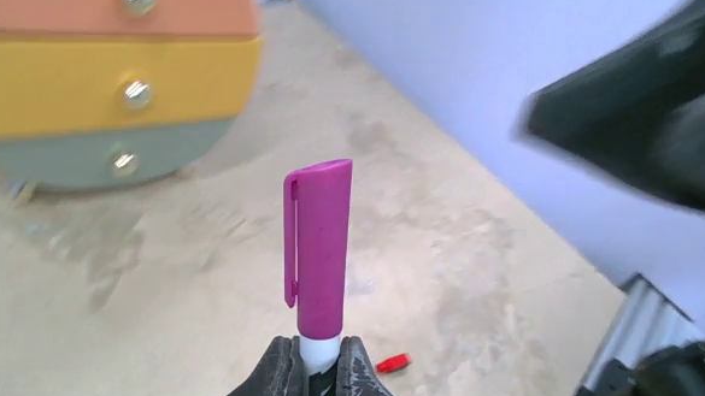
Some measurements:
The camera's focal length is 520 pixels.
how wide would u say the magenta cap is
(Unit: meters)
0.014 m

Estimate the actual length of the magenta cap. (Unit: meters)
0.041 m

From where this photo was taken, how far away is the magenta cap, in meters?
0.111 m

